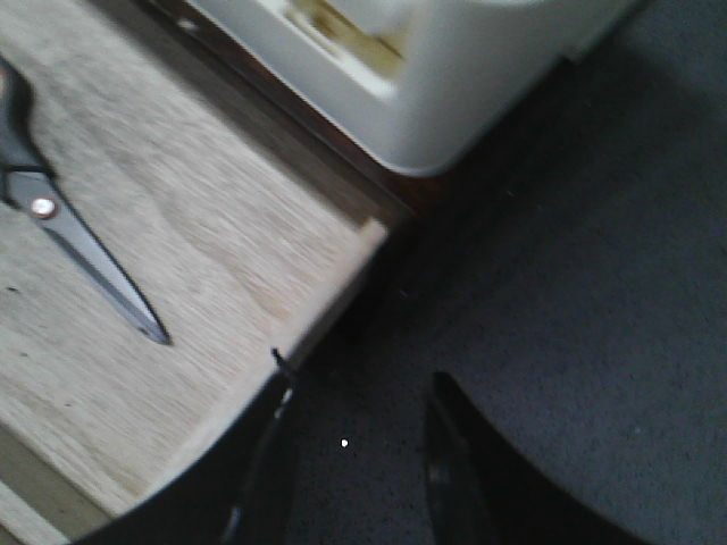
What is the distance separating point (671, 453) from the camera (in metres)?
0.35

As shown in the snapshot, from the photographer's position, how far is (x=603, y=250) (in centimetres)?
39.9

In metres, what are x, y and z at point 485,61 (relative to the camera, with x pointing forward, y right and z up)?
(0.154, 0.032, 0.055)

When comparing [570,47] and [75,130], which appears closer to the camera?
[570,47]

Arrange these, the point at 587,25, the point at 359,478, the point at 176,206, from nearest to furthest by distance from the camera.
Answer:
the point at 587,25 < the point at 176,206 < the point at 359,478

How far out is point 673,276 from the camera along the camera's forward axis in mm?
398

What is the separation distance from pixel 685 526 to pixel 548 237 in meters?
0.20

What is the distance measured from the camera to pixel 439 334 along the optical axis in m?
0.37

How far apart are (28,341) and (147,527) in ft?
0.64

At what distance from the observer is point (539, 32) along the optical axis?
159 millimetres

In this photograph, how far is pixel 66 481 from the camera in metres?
0.21

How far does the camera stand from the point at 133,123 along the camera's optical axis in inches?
10.15

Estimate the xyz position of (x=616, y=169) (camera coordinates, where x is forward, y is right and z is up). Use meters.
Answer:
(0.424, 0.188, 0.069)

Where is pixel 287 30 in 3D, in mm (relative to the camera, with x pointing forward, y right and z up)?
(161, -23, 66)

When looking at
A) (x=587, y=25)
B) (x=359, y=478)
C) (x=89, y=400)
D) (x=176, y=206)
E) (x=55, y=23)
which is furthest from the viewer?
(x=359, y=478)

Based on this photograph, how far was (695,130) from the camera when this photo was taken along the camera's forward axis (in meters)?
0.45

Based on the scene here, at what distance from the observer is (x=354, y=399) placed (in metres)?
0.35

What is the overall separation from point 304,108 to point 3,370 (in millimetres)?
167

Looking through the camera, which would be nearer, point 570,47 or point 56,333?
point 570,47

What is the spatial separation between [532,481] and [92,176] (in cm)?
23.4

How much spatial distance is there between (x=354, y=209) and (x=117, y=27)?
148 millimetres

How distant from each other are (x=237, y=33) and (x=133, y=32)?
113 millimetres

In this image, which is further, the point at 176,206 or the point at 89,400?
the point at 176,206
